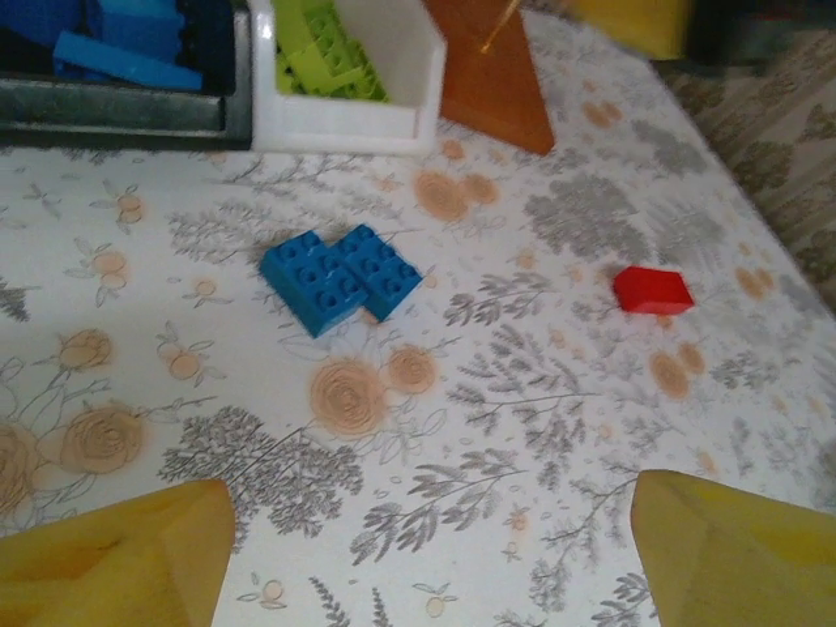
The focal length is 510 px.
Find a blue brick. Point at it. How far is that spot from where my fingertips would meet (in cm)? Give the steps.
Where the fingertips would meet: pixel (432, 500), depth ≈ 9.4 cm
Blue brick: pixel (306, 271), depth ≈ 25.4 cm
Forward = object depth − fingertip depth = 25.4 − 9.4 = 16.0 cm
Right of the fingertips ≈ -6.0 cm
Down from the fingertips ≈ -5.6 cm
Total distance = √(forward² + right² + down²) = √(16.0² + (-6.0)² + (-5.6)²) = 18.0 cm
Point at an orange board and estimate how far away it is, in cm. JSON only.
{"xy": [491, 97], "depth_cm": 43.0}
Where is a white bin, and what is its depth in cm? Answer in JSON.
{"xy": [399, 35], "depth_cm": 33.1}
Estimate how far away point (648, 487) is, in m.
0.087
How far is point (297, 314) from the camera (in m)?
0.263
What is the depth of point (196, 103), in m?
0.247
